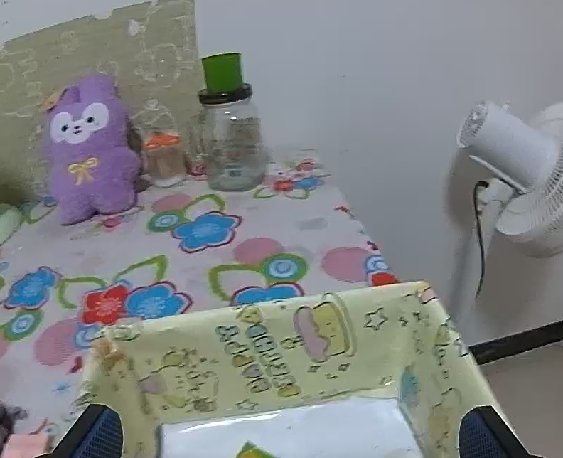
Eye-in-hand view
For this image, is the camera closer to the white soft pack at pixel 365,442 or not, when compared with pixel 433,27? Yep.
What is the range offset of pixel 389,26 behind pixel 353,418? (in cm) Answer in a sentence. Depth-wise, pixel 389,26 exceeds pixel 353,418 by 40.0 cm.
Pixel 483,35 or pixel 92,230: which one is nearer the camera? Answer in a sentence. Of pixel 483,35 and pixel 92,230, the shallower in depth is pixel 92,230.
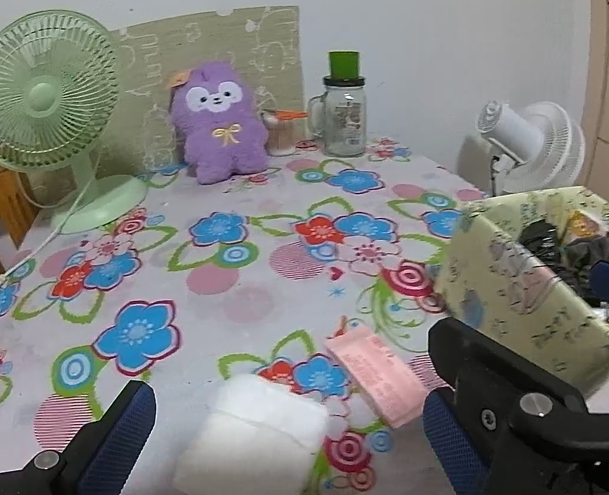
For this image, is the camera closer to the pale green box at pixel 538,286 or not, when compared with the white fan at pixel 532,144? Yep.
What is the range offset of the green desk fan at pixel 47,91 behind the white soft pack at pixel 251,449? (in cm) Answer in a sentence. Depth-wise, the green desk fan at pixel 47,91 exceeds the white soft pack at pixel 251,449 by 13.8 cm.
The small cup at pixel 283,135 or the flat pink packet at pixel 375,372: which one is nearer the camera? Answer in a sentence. Of the small cup at pixel 283,135 and the flat pink packet at pixel 375,372, the shallower in depth is the flat pink packet.
